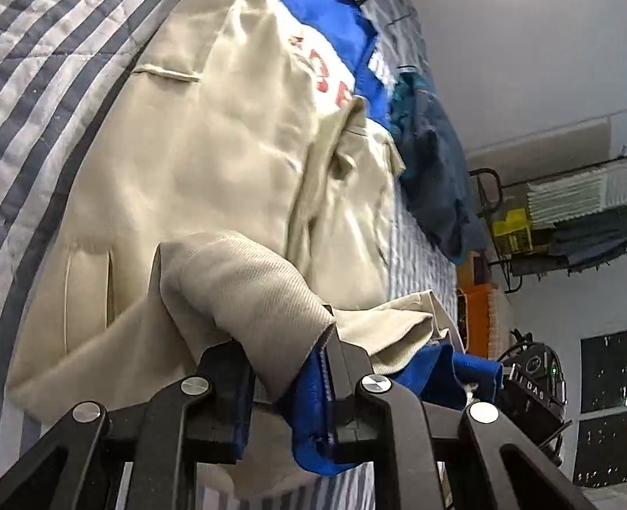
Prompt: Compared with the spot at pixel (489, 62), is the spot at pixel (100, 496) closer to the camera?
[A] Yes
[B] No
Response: [A] Yes

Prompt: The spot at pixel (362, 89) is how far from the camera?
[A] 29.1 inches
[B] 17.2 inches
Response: [B] 17.2 inches

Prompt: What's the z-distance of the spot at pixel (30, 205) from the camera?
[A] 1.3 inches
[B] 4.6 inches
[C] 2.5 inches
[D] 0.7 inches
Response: [B] 4.6 inches

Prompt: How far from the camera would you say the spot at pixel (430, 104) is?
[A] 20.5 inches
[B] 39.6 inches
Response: [A] 20.5 inches

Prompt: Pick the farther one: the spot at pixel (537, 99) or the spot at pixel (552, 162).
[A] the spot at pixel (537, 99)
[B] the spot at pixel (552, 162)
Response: [B] the spot at pixel (552, 162)

